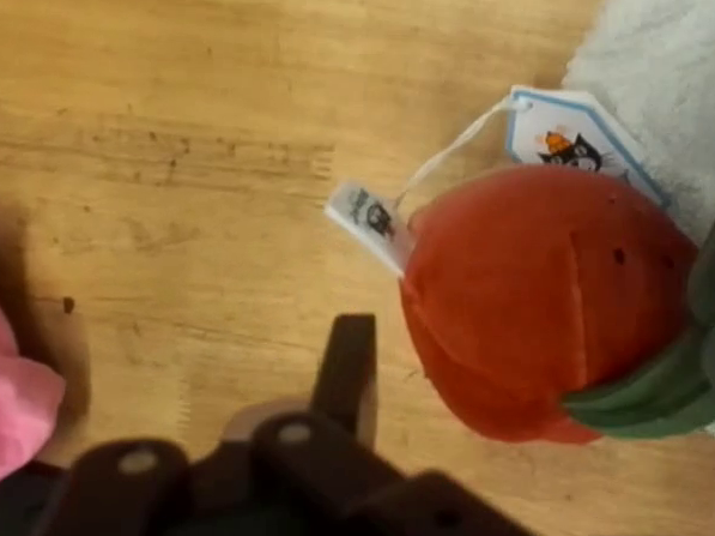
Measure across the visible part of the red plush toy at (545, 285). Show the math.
True span ≈ 6.9 cm
Edge pixels: (520, 441), (565, 167)
Span in the image = sqrt((565 - 520)^2 + (441 - 167)^2) = 278 px
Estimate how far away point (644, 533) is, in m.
0.292
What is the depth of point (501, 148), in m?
0.274
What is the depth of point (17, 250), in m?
0.327
